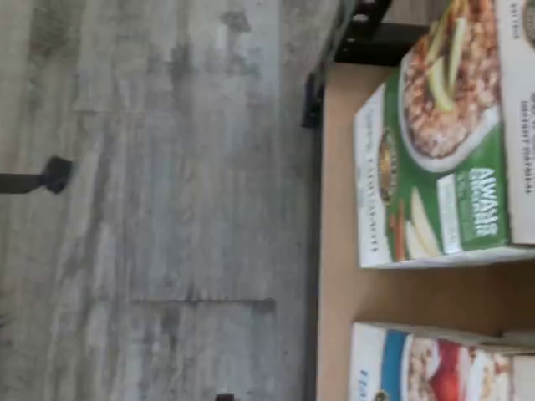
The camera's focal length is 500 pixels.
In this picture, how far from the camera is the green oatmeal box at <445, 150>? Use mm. About 247 mm.
